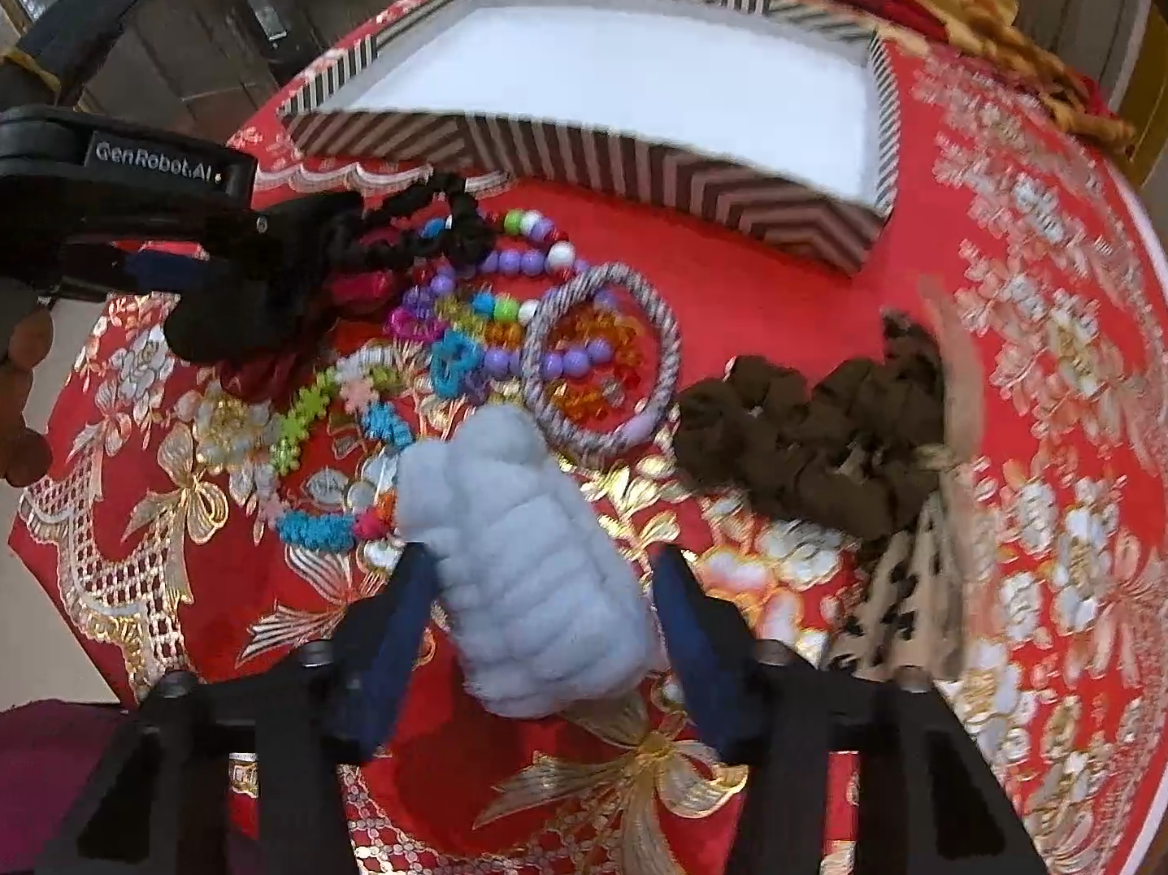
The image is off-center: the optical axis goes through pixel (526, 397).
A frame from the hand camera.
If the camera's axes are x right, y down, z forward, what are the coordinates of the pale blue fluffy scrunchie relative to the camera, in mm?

(4, 42, 102)

